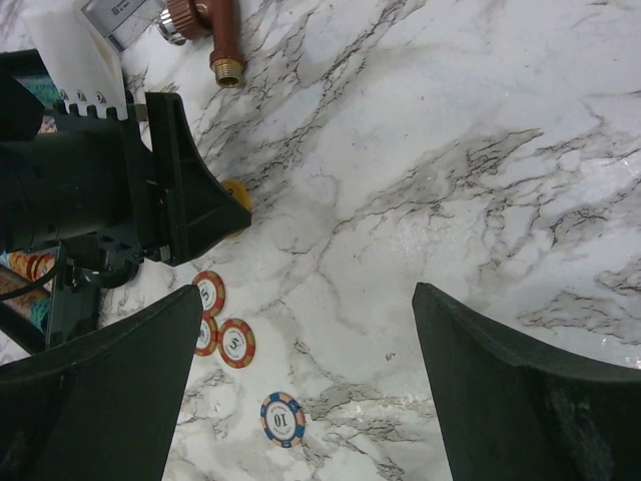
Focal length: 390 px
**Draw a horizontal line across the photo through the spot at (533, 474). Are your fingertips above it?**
yes

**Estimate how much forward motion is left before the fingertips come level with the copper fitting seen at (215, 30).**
around 9.6 inches

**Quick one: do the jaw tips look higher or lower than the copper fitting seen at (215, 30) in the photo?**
lower

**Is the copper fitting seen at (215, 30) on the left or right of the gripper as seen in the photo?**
left

